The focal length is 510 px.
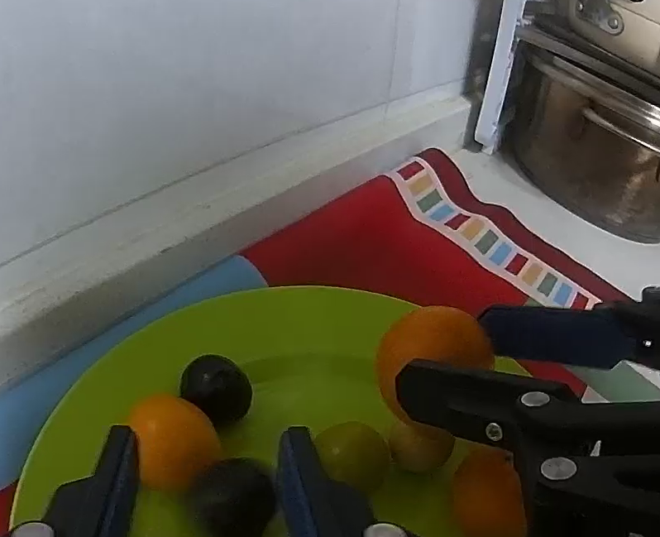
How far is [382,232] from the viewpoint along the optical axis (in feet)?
0.986

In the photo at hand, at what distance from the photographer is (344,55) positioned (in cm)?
27.7

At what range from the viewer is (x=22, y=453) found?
0.154 metres

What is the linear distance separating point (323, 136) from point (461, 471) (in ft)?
0.661

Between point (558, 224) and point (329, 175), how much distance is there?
0.663 ft

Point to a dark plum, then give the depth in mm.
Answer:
(215, 388), 177 mm

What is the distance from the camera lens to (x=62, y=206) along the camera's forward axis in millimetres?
176

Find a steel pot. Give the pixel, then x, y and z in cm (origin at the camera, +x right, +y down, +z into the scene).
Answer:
(612, 165), at (22.8, -8.3, 35.3)

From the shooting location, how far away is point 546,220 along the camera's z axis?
14.82 inches

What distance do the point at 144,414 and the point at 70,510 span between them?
0.083 metres

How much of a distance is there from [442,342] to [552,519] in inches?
3.33

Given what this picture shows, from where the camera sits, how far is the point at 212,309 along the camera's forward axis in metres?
0.218

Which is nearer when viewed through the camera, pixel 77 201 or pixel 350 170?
pixel 77 201

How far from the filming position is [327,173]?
0.952 feet

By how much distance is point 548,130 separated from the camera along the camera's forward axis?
1.260ft

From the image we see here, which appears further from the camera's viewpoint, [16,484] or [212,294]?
[212,294]

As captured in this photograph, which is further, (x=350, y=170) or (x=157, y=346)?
(x=350, y=170)

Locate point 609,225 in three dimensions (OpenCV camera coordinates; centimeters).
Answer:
(23.9, -4.0, 38.1)

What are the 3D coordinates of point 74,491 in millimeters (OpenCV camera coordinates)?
(-47, 43, 81)
